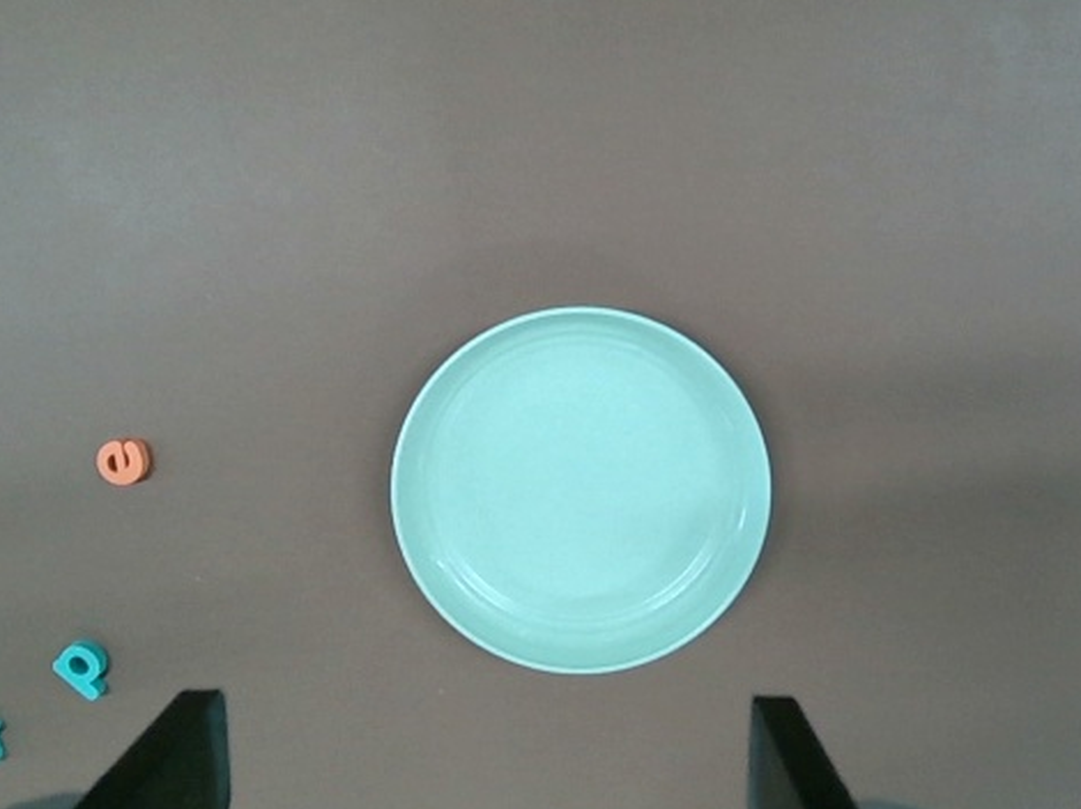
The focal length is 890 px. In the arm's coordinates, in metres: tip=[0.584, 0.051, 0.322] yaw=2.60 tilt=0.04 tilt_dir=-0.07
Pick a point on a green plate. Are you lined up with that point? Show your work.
Green plate: at (578, 488)
Going straight down, the gripper lands at: (550, 423)
Error right in the image: about 0.015 m
Error up in the image: about -0.037 m
Image right, in the arm's axes = (cos(yaw), sin(yaw)) = (cos(2.60), sin(2.60)) = (-0.857, 0.516)
Image up, in the arm's axes = (-sin(yaw), cos(yaw)) = (-0.516, -0.857)
Move = error right * image right + error up * image up = 0.015 * (-0.857, 0.516) + (-0.037) * (-0.516, -0.857) = (0.006, 0.039) m
New position = tip + move = (0.584, 0.051) + (0.006, 0.039) = (0.590, 0.090) m
Distance to move = sqrt(0.006^2 + 0.039^2) = 0.039 m
Lined up (within 0.02 m)? 0.039 >= 0.02, so no
